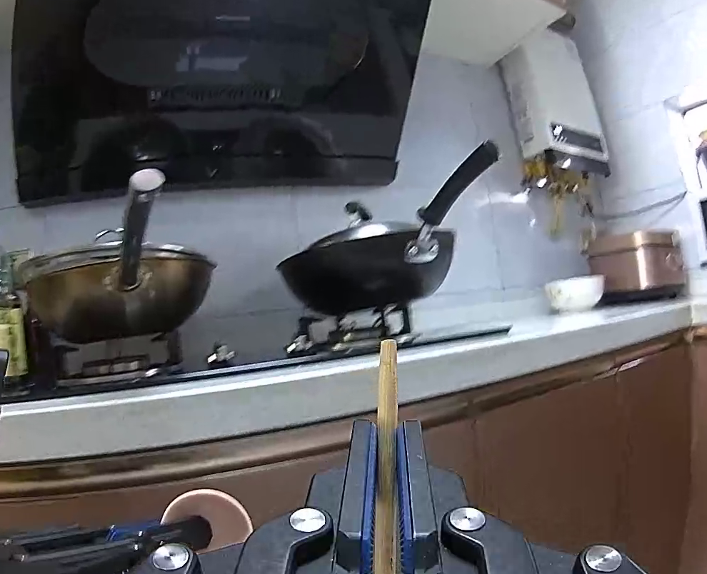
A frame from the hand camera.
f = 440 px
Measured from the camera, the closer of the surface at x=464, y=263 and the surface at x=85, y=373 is the surface at x=85, y=373.
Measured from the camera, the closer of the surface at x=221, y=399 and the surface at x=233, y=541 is the surface at x=233, y=541.
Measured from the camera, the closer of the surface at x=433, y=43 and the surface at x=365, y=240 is the surface at x=365, y=240.
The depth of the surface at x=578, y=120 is 127 cm.
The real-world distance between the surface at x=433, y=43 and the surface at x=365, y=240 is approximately 90 cm.
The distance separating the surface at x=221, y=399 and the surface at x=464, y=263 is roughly 94 cm.
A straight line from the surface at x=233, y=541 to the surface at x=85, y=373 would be 50 cm long.
